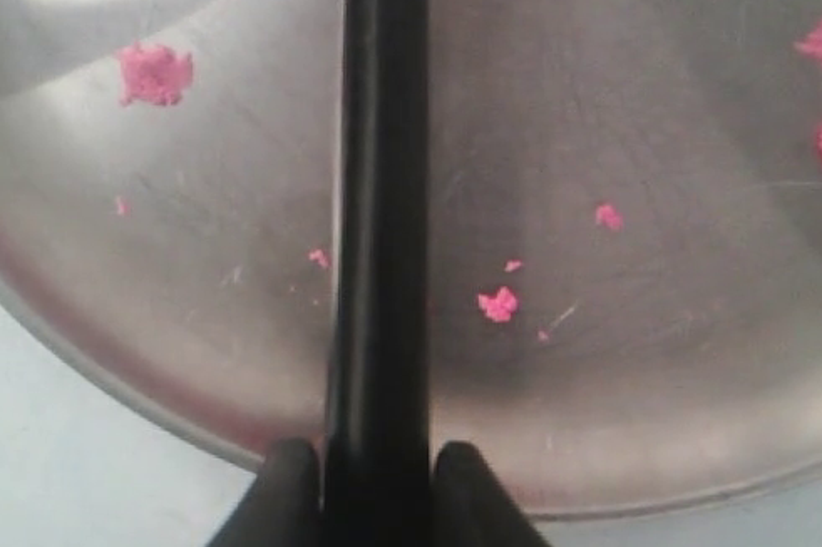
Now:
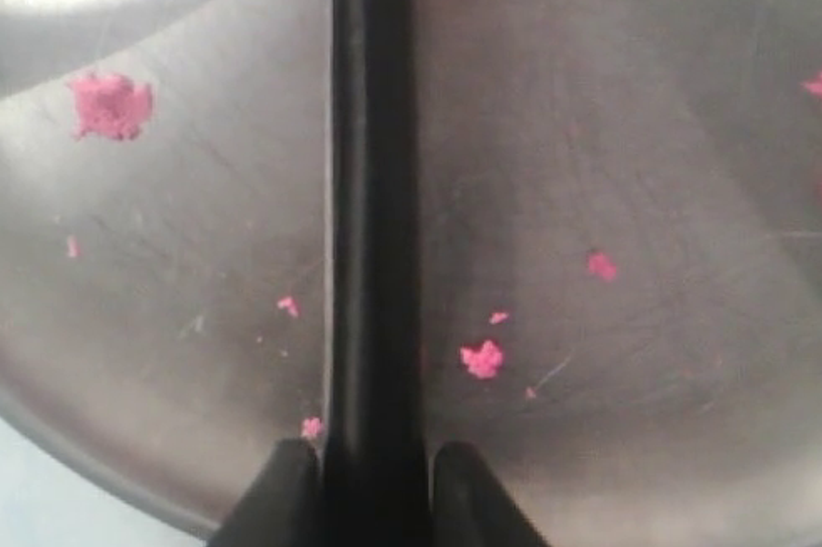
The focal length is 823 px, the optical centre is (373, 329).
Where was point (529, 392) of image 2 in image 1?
[542, 334]
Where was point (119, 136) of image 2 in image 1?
[163, 102]
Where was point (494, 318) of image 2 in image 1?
[509, 266]
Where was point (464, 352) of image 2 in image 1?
[481, 298]
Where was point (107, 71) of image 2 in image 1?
[152, 42]
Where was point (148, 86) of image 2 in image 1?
[189, 55]
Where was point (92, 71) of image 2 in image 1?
[138, 42]
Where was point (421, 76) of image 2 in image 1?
[439, 45]
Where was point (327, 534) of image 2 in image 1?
on the gripper
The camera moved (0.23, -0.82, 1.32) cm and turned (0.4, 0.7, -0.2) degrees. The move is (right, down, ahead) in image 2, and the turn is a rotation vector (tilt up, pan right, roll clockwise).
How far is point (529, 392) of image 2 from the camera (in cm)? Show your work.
In image 1: (542, 334)
Lens distortion: small
With the camera's turn undone = (542, 334) rotated by (-0.4, -0.7, 0.2) degrees = (532, 340)
Shift in y = 340 − 392 = -52 px
Pixels from centre = 340 − 329 = 11 px
Depth = (focal length × move down − pixels from centre × move ahead) / shift = (823 × (-0.82) − 11 × 1.32) / (-52) = (-674.86 − 14.52) / (-52) = -689.38 / (-52) = 13.3 cm
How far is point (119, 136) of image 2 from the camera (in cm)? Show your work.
In image 1: (163, 102)
Lens distortion: small
With the camera's turn undone = (163, 102) rotated by (-0.4, -0.7, 0.2) degrees = (153, 107)
Shift in x = 153 − 119 = 34 px
Pixels from centre = 153 − 373 = -220 px
Depth = (focal length × move right − pixels from centre × move ahead) / shift = (823 × 0.23 − (-220) × 1.32) / 34 = (189.29 − (-290.4)) / 34 = 479.69 / 34 = 14.1 cm
